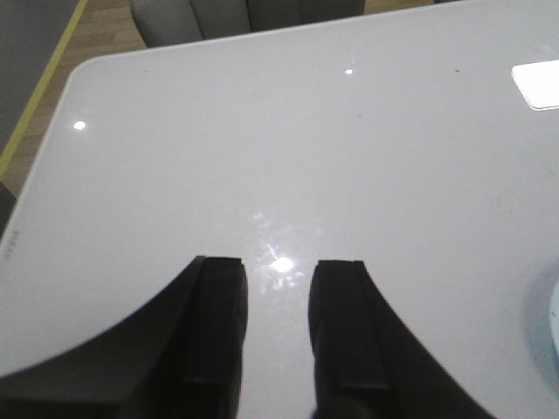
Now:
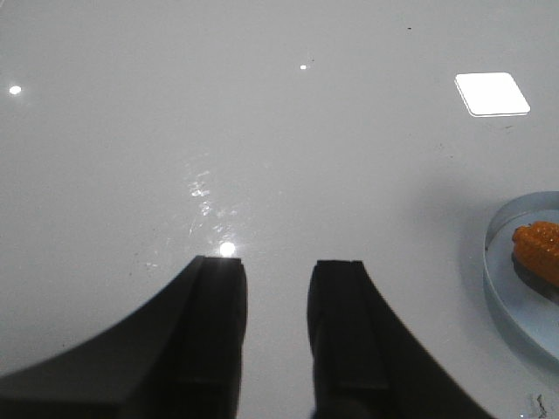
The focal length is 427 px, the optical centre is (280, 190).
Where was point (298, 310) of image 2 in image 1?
hidden
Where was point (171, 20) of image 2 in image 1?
[219, 86]
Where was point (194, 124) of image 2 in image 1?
[247, 194]
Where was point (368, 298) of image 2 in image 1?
on the gripper
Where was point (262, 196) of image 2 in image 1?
hidden
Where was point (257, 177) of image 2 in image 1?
[311, 248]
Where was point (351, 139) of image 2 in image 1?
[403, 199]
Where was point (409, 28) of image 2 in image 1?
[457, 70]
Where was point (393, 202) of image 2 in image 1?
[452, 268]
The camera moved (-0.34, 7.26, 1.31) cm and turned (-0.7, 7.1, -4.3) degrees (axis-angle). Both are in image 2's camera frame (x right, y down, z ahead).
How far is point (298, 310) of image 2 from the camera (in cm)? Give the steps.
Same point in image 1: hidden, so can't triangulate
Depth: about 37.5 cm
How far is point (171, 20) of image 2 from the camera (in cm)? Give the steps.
Same point in image 1: (219, 86)
Lens distortion: small
Corrected for the turn = (219, 86) rotated by (0.7, -7.1, 4.3) degrees = (172, 71)
Parallax in y = 71 - 20 = 51 px
Pixels from centre = 71 - 190 = -119 px
Depth = (focal length * move down - pixels from centre * move ahead) / parallax = (427 * 7.26 - (-119) * 1.31) / 51 = (3100.02 - (-155.89)) / 51 = 3255.91 / 51 = 63.8 cm
